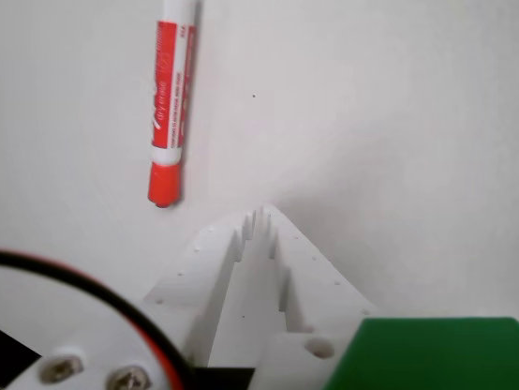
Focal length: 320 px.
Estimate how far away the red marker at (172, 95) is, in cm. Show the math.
Real size: about 1.8 cm
Edges: (156, 94), (186, 97)
Size in pixels = sqrt((186 - 156)^2 + (97 - 94)^2) = 30 px
Depth = focal length * real size / size in pixels = 320 * 1.8 / 30 = 19.2 cm
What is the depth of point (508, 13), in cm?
16.9
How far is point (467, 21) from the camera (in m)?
0.173
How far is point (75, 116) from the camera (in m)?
0.220
